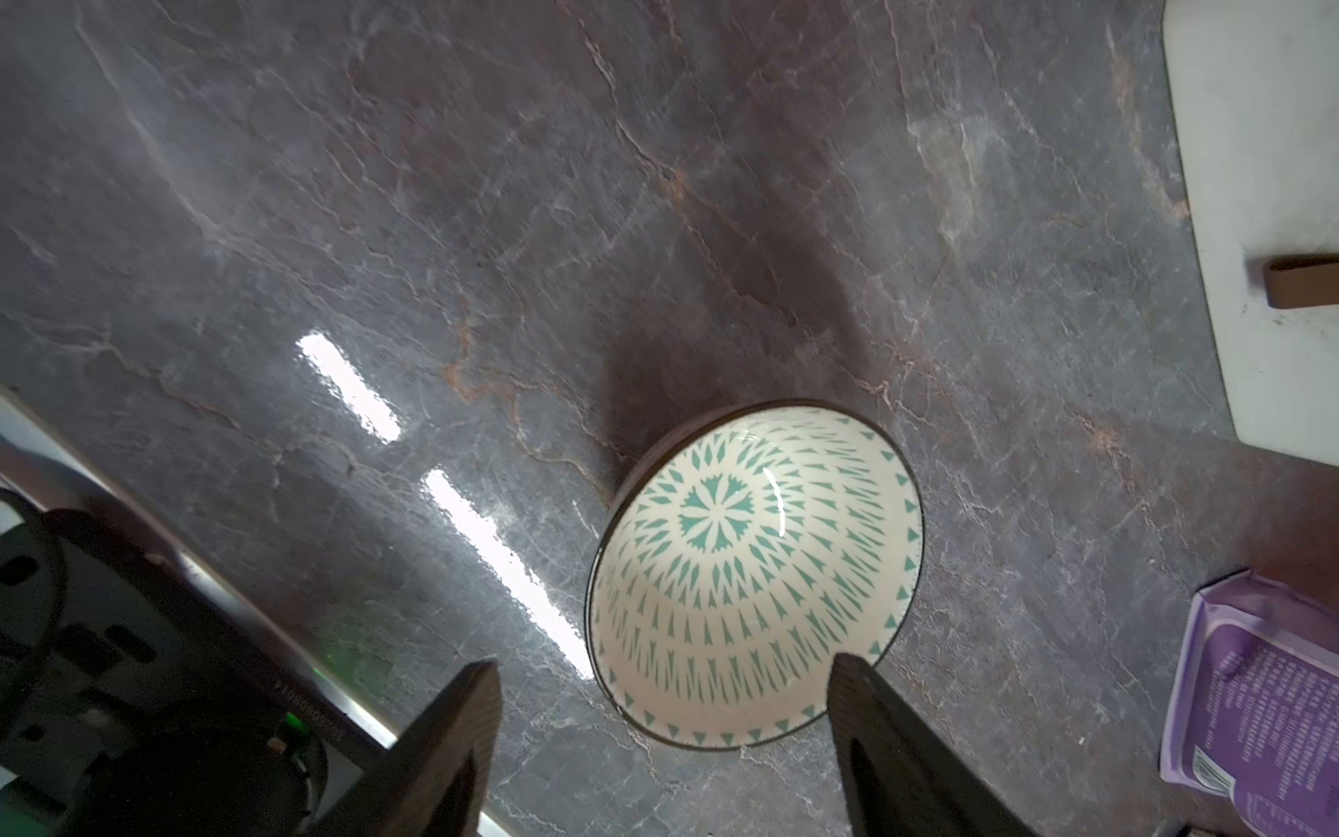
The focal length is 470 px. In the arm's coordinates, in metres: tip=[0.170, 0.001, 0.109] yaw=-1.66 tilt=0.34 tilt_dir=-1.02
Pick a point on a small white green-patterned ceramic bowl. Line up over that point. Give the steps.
Small white green-patterned ceramic bowl: at (753, 573)
Spot straight below the gripper: (595, 480)
Error right in the picture ≈ 0.065 m
Error up in the picture ≈ -0.043 m
Picture right, in the arm's axes = (cos(yaw), sin(yaw)) = (cos(-1.66), sin(-1.66)) = (-0.089, -0.996)
Picture up, in the arm's axes = (-sin(yaw), cos(yaw)) = (0.996, -0.089)
Move = error right × picture right + error up × picture up = 0.065 × (-0.089, -0.996) + (-0.043) × (0.996, -0.089) = (-0.049, -0.061) m
Goal = tip + move = (0.170, 0.001) + (-0.049, -0.061) = (0.121, -0.060) m
Length of the move = √((-0.049)² + (-0.061)²) = 0.078 m
Lined up to begin with (within 0.02 m)? 0.078 ≥ 0.02, so no
